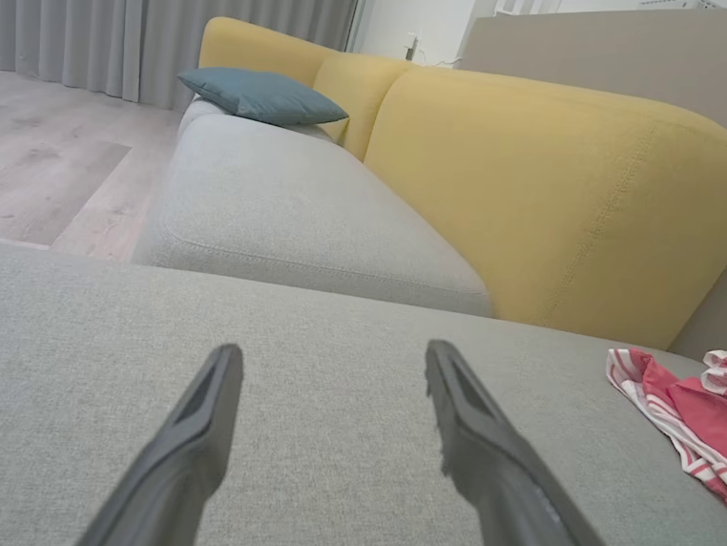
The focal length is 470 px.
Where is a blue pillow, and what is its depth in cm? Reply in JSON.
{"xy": [260, 96], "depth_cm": 159.5}
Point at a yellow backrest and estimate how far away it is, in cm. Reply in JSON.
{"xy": [583, 187], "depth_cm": 68.2}
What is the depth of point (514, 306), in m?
0.78
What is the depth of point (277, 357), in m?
0.35
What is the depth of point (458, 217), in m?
0.98
